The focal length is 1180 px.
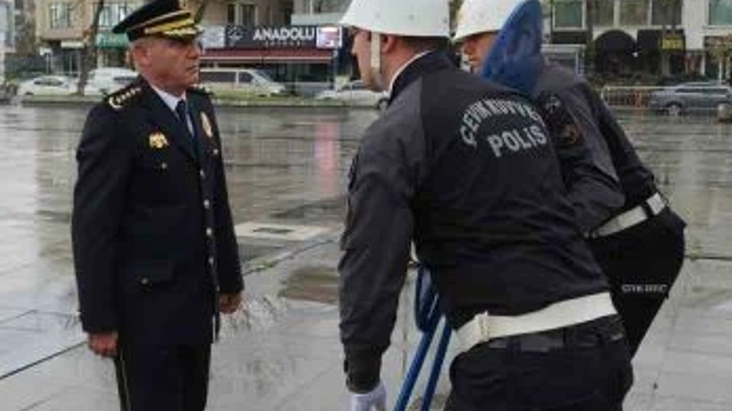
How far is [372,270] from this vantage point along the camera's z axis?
8.50 feet

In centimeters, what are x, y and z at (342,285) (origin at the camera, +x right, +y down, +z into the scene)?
(-5, 18, 268)

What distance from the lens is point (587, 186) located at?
3346mm

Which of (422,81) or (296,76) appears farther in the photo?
(296,76)

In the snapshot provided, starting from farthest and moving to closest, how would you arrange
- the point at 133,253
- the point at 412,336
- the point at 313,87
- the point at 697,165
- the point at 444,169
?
1. the point at 313,87
2. the point at 697,165
3. the point at 412,336
4. the point at 133,253
5. the point at 444,169

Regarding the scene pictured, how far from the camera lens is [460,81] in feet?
8.91

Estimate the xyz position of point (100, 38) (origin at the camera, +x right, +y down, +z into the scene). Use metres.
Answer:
(-15.88, -10.00, 69.35)

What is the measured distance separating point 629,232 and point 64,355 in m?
3.70

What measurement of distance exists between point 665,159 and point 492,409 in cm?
2103

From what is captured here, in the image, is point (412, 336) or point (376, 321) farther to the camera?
point (412, 336)

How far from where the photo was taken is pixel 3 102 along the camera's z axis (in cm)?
4786

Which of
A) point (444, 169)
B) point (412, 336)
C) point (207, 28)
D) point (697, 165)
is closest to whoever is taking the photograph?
point (444, 169)

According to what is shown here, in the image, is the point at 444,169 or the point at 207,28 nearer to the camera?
the point at 444,169

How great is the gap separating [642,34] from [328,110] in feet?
72.2

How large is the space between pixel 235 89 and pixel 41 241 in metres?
42.5

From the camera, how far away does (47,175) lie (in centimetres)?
1698

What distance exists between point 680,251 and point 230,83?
168 ft

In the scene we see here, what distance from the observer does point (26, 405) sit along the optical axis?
5420 millimetres

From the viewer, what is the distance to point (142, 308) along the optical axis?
3.50m

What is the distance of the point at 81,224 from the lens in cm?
346

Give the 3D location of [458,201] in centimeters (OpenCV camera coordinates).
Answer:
(20, -1, 262)

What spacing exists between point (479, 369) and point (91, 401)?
132 inches

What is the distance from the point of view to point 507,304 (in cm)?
261
